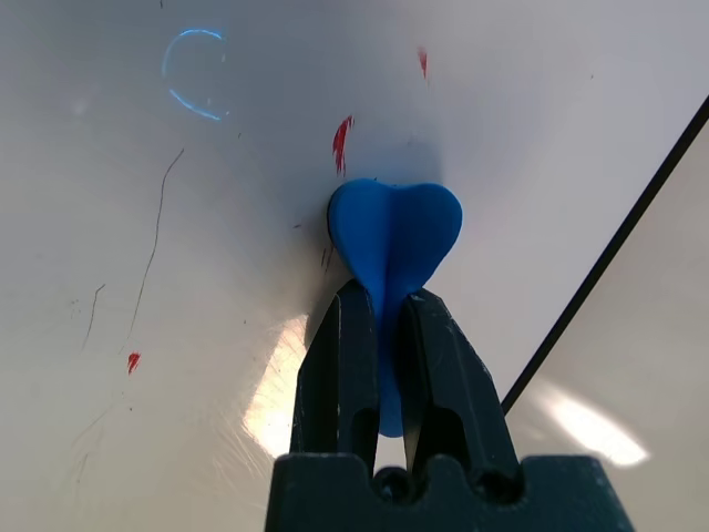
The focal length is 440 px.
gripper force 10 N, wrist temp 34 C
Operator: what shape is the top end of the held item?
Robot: It's roughly heart-shaped, with two rounded lobes.
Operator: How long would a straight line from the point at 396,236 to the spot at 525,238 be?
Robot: 0.052 m
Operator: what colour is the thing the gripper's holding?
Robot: It's blue.
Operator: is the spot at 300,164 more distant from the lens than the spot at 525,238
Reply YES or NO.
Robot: NO
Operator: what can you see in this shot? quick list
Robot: A dark gripper, the item between its jaws, a pale glossy surface with scuffs and marks, and a black line.
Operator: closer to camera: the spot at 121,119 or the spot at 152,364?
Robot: the spot at 121,119
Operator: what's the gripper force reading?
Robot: The gripper force is 10 N.
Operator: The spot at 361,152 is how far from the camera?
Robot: 0.117 m
